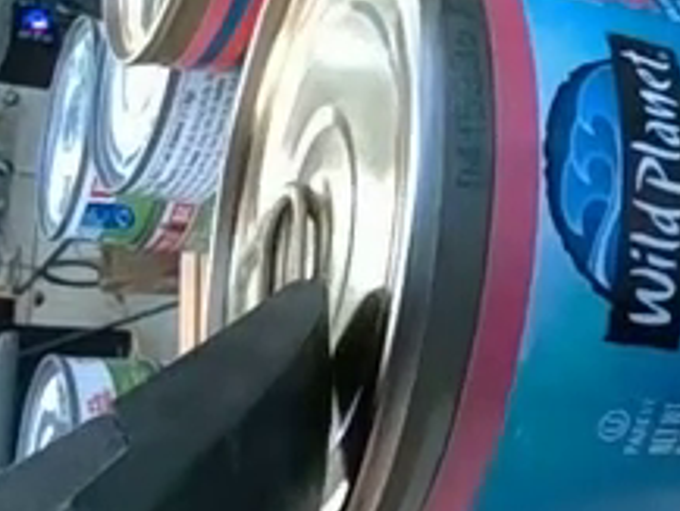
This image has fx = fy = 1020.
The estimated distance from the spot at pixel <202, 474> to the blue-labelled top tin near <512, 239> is 3.4 centimetres.
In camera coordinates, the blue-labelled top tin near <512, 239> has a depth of 9.0 centimetres.
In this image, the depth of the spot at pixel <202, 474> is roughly 7.4 centimetres.
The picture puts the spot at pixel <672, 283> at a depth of 9.5 centimetres.
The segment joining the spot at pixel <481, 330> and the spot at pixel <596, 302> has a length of 1.2 centimetres.
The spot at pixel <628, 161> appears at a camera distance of 9.4 centimetres.
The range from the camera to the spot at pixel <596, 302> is 9.3 centimetres.
